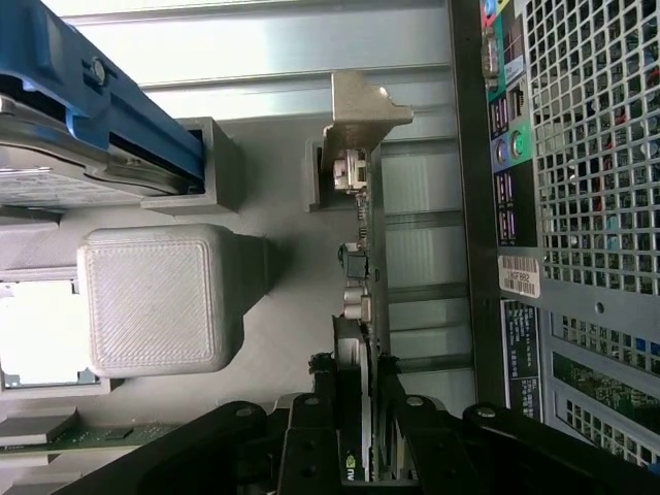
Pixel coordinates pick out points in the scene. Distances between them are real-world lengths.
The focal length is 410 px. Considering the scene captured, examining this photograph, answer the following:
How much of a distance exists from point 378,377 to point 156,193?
0.382ft

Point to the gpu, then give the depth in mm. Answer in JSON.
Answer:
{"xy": [361, 259], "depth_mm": 148}

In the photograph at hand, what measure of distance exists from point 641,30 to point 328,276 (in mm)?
155

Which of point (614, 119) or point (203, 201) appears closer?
point (614, 119)

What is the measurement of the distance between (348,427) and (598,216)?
10.9 cm

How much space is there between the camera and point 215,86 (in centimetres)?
21.8

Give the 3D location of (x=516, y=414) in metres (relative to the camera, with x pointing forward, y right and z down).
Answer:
(0.101, 0.047, 0.041)

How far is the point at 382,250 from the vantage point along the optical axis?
0.705 feet

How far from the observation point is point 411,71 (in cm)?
21.8

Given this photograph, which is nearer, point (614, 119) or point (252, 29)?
point (614, 119)

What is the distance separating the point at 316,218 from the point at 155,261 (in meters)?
0.145

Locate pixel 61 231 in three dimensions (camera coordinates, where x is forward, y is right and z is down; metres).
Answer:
(0.211, -0.140, -0.011)

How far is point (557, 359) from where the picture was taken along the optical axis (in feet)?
0.639

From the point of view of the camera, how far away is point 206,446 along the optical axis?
0.087 meters

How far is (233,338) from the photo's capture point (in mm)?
81

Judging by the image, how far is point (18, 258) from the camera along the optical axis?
210 millimetres

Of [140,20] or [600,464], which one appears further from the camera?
[140,20]

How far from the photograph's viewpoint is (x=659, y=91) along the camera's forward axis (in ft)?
0.344
